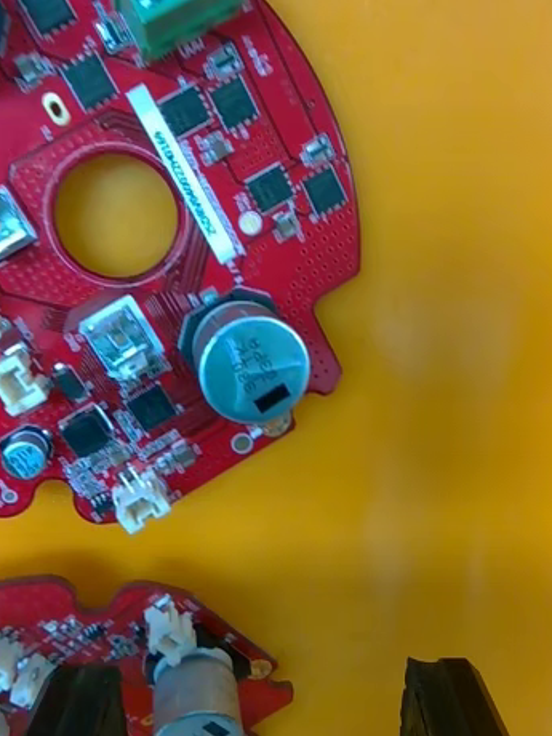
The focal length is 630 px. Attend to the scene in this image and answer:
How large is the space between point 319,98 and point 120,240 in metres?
0.04

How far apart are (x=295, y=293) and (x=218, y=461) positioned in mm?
32

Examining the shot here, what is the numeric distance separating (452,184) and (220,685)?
0.326ft

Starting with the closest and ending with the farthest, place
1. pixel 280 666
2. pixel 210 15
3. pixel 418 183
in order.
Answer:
pixel 210 15, pixel 418 183, pixel 280 666

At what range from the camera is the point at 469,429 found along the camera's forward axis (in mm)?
122

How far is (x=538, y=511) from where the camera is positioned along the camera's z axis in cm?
13.0

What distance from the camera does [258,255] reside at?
10.2 centimetres

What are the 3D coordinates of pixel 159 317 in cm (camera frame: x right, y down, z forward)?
(-1.9, -0.8, 10.1)

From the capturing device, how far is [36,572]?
0.12 metres

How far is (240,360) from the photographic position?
8.9 cm

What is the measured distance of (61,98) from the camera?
89 mm

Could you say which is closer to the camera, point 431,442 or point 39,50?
point 39,50

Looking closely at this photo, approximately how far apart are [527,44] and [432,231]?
0.03m

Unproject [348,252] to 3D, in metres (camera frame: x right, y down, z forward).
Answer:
(0.012, -0.019, 0.105)

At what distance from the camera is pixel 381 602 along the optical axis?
0.13 meters

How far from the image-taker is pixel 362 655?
13.8 centimetres

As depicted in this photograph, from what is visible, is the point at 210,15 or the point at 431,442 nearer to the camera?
the point at 210,15

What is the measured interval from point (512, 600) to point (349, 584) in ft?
0.12

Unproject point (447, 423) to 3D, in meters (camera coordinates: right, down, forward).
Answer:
(0.033, 0.011, 0.121)

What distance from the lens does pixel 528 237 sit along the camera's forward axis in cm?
11.1

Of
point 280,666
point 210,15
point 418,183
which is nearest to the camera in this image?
point 210,15

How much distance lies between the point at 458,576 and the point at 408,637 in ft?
0.06

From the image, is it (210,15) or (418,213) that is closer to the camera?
(210,15)
